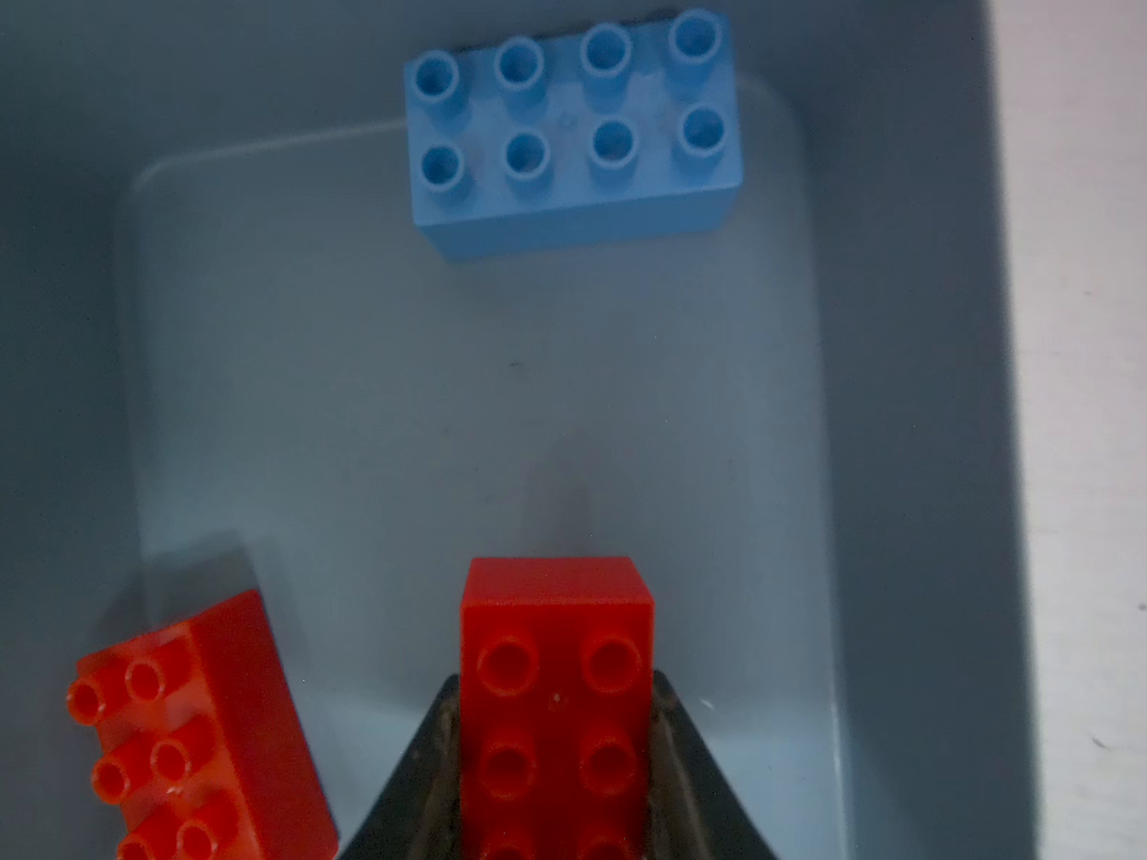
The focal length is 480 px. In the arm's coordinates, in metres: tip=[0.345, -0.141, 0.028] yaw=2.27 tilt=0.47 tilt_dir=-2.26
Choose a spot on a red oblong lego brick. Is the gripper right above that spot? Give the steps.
Red oblong lego brick: at (556, 671)
Going straight down, the gripper lands at: (558, 696)
Offset right in the picture ≈ 0.001 m
Offset up in the picture ≈ 0.014 m
Picture right, in the arm's axes = (cos(yaw), sin(yaw)) = (cos(2.27), sin(2.27)) = (-0.644, 0.765)
Picture up, in the arm's axes = (-sin(yaw), cos(yaw)) = (-0.765, -0.644)
Move = offset right × picture right + offset up × picture up = 0.001 × (-0.644, 0.765) + 0.014 × (-0.765, -0.644) = (-0.011, -0.008) m
New position = tip + move = (0.345, -0.141) + (-0.011, -0.008) = (0.334, -0.149) m
Length of the move = √((-0.011)² + (-0.008)²) = 0.014 m
Lined up (within 0.02 m)? 0.014 < 0.02, so yes
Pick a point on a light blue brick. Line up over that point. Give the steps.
Light blue brick: at (574, 127)
Going straight down, the gripper lands at: (558, 696)
Offset right in the picture ≈ 0.003 m
Offset up in the picture ≈ 0.103 m
Picture right, in the arm's axes = (cos(yaw), sin(yaw)) = (cos(2.27), sin(2.27)) = (-0.644, 0.765)
Picture up, in the arm's axes = (-sin(yaw), cos(yaw)) = (-0.765, -0.644)
Move = offset right × picture right + offset up × picture up = 0.003 × (-0.644, 0.765) + 0.103 × (-0.765, -0.644) = (-0.081, -0.064) m
New position = tip + move = (0.345, -0.141) + (-0.081, -0.064) = (0.264, -0.205) m
Length of the move = √((-0.081)² + (-0.064)²) = 0.103 m
Lined up to begin with (within 0.02 m)? 0.103 ≥ 0.02, so no
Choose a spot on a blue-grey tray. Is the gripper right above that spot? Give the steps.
Blue-grey tray: at (4, 374)
Going straight down, the gripper lands at: (558, 696)
Offset right in the picture ≈ -0.117 m
Offset up in the picture ≈ 0.061 m
Picture right, in the arm's axes = (cos(yaw), sin(yaw)) = (cos(2.27), sin(2.27)) = (-0.644, 0.765)
Picture up, in the arm's axes = (-sin(yaw), cos(yaw)) = (-0.765, -0.644)
Move = offset right × picture right + offset up × picture up = -0.117 × (-0.644, 0.765) + 0.061 × (-0.765, -0.644) = (0.029, -0.129) m
New position = tip + move = (0.345, -0.141) + (0.029, -0.129) = (0.374, -0.270) m
Length of the move = √(0.029² + (-0.129)²) = 0.132 m
Lined up (within 0.02 m)? 0.132 ≥ 0.02, so no
